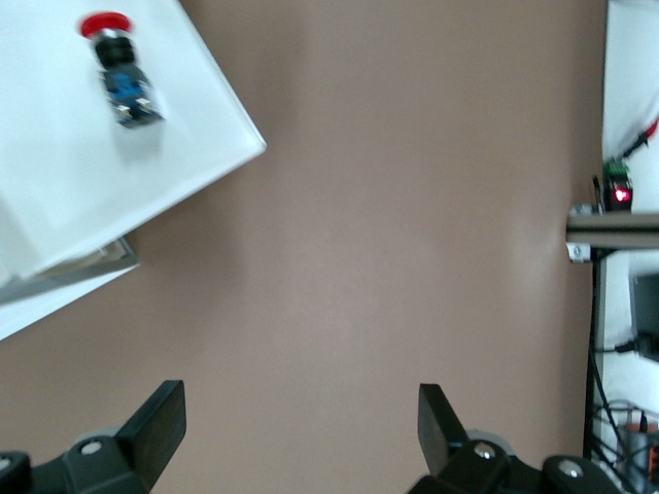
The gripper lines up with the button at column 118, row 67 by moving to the left.
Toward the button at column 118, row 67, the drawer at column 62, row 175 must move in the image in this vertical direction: up.
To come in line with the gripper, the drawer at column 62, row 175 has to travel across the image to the right.
